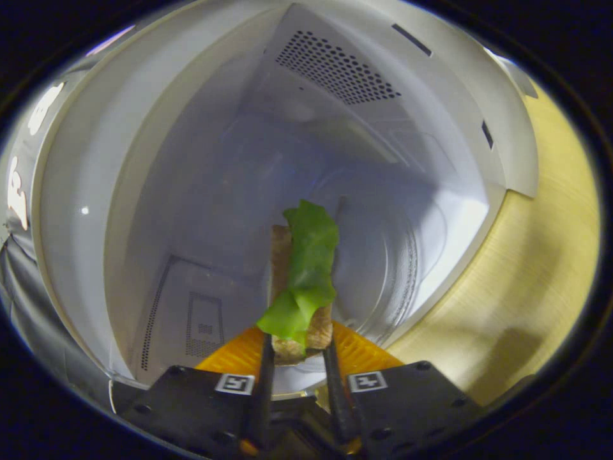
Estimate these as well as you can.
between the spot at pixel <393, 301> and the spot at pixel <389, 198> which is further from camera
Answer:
the spot at pixel <389, 198>
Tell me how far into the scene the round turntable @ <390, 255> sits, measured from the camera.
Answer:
15.8 centimetres
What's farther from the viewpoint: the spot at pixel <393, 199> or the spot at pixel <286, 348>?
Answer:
the spot at pixel <393, 199>
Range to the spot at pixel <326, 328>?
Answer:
9.3 centimetres
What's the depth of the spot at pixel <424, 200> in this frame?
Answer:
15.0 centimetres
